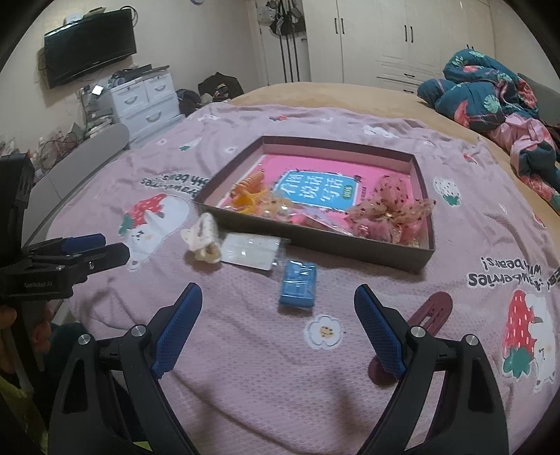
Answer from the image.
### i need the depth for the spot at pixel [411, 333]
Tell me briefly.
Roughly 7 centimetres from the viewpoint.

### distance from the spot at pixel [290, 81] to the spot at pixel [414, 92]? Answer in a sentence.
It comes to 188 centimetres.

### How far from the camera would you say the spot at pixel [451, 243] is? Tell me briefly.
21 centimetres, roughly.

